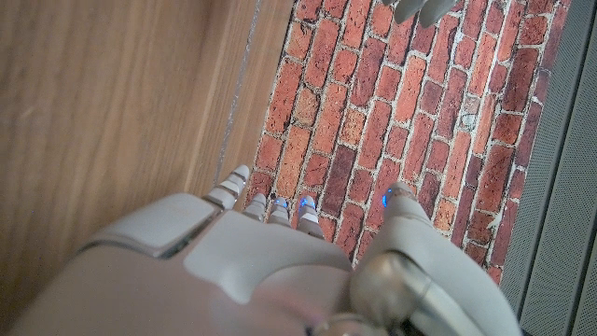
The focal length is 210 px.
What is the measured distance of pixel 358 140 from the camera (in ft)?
1.96

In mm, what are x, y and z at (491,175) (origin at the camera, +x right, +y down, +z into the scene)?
(588, -1, 645)

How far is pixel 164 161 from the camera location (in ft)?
0.58

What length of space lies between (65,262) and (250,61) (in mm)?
312

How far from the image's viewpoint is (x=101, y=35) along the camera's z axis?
102 millimetres

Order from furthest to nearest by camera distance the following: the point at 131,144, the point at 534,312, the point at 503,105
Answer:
the point at 534,312, the point at 503,105, the point at 131,144

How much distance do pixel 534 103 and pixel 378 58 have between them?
497 millimetres

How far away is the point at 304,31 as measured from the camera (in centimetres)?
57.5

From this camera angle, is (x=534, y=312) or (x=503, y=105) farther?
(x=534, y=312)

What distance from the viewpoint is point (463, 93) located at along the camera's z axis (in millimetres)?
627

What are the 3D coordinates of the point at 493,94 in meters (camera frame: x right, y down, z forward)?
(0.598, -0.232, 0.647)

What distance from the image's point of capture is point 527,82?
0.63 m

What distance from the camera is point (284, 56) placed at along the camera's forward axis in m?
0.57

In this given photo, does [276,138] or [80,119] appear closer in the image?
[80,119]

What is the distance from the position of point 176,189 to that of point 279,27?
0.42m

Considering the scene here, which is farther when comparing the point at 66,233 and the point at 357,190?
the point at 357,190

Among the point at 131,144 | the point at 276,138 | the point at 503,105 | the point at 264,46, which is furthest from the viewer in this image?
the point at 503,105

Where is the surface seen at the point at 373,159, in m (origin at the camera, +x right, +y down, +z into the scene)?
(0.207, -0.043, 0.602)

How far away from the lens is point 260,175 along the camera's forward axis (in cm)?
57.8

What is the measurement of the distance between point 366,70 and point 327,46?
0.12 m

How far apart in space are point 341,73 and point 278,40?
0.20 meters

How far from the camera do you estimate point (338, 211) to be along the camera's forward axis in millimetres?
599

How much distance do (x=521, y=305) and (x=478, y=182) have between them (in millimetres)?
1017
